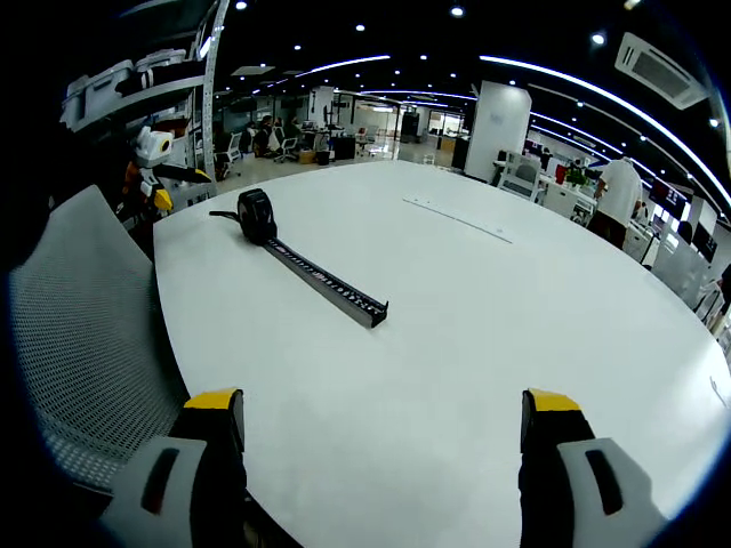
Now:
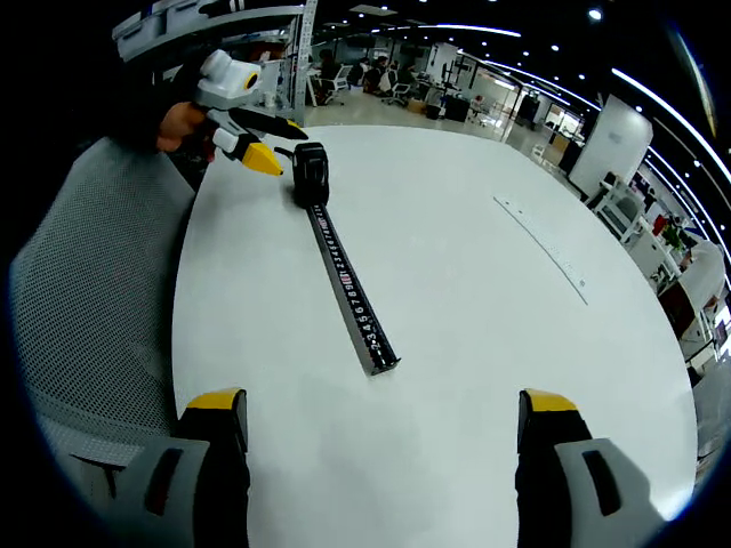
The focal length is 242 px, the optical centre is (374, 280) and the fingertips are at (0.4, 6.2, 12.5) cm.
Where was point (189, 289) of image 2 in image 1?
[176, 319]
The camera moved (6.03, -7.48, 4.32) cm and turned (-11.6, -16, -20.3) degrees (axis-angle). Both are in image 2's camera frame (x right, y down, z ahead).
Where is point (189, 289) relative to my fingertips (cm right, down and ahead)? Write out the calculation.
Match in image 1: (176, 319)
Lens distortion: significant, but it mostly cancels in the depth
With the camera's turn undone = (176, 319) rotated by (11.6, 16, 20.3) degrees = (274, 218)
Disparity in x = 274 - 189 = 85 px
Pixels from centre = 274 - 374 = -100 px
Depth = (focal length * move right - pixels from centre * move ahead) / disparity = (242 * 6.03 - (-100) * 4.32) / 85 = (1459.26 - (-432)) / 85 = 1891.26 / 85 = 22.3 cm
Right of the camera ≈ -21.7 cm
Down from the camera ≈ 1.1 cm
Offset = (right, down, depth) - fingertips = (-21.7, 1.1, 22.3) - (0.4, 6.2, 12.5) = (-22.1, -5.1, 9.8) cm
Would closing now pinch that exact spot? no
